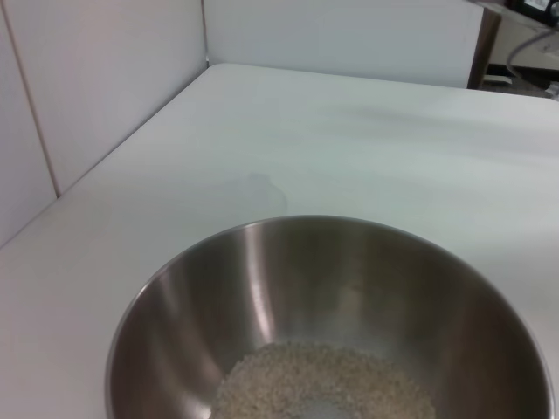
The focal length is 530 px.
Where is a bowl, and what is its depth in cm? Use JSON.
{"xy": [363, 285], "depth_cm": 37.1}
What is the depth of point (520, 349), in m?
0.283
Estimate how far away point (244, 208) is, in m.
0.524
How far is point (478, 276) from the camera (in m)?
0.315
